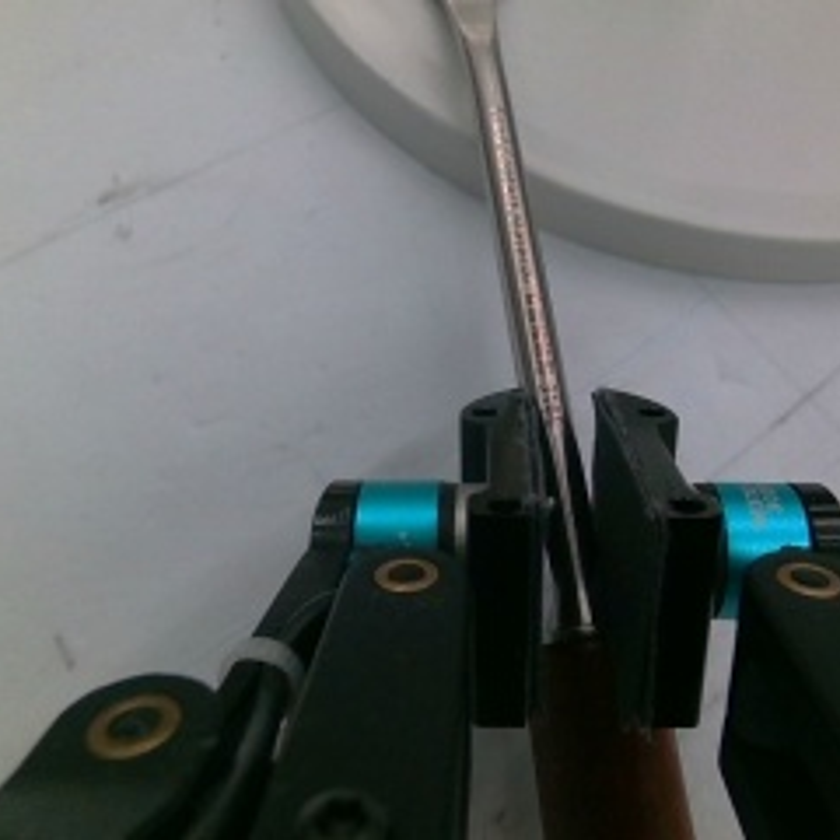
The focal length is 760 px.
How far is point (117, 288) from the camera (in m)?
0.131
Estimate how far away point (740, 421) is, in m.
0.133
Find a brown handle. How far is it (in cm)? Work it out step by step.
Position in the image: (614, 796)
Edge pixels: (533, 750), (669, 734)
Size in pixels = sqrt((669 - 533)**2 + (750 - 734)**2) = 137 px
True size ~ 1.6 cm
Distance from the camera = focal length * true size / size in pixels = 760 * 1.6 / 137 = 8.9 cm
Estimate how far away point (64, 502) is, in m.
0.115
